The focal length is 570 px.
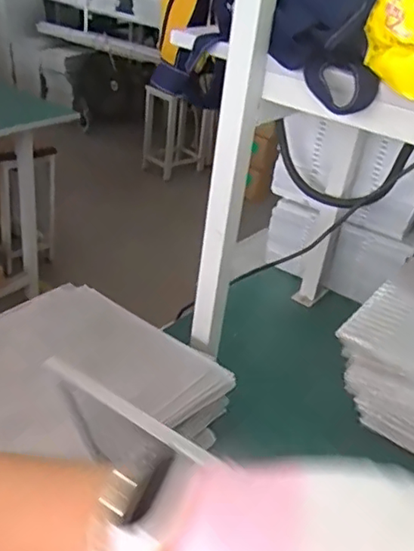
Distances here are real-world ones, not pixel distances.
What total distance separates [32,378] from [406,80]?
0.49 metres

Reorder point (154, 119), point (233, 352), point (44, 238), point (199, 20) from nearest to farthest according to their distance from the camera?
point (199, 20) < point (233, 352) < point (44, 238) < point (154, 119)

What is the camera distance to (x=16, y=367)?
2.118 feet

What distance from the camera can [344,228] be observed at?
0.97 m

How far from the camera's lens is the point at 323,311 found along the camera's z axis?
3.389 feet

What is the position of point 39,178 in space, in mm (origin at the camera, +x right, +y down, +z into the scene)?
(-559, -324, 1905)

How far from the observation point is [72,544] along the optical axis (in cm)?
26.3

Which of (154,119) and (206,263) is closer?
(206,263)

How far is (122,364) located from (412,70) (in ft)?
1.41

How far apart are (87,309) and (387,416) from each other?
0.43 meters

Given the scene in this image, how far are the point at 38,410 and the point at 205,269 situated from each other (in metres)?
0.27

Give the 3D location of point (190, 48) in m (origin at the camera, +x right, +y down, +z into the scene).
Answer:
(-0.018, -0.255, 0.648)

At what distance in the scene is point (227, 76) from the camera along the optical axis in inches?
23.64

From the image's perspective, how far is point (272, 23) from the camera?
57.7 cm

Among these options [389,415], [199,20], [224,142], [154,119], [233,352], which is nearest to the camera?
[224,142]

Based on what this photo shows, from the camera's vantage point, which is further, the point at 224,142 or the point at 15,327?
the point at 15,327

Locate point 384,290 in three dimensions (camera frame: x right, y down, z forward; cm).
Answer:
(21.5, 1.8, 70.2)

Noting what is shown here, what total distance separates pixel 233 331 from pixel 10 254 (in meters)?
1.41

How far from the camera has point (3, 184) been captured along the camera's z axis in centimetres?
197.0

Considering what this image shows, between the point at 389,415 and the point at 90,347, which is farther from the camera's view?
the point at 389,415

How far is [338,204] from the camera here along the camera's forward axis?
0.95 m

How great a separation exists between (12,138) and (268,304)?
1.11 m

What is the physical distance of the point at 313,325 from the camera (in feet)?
3.35
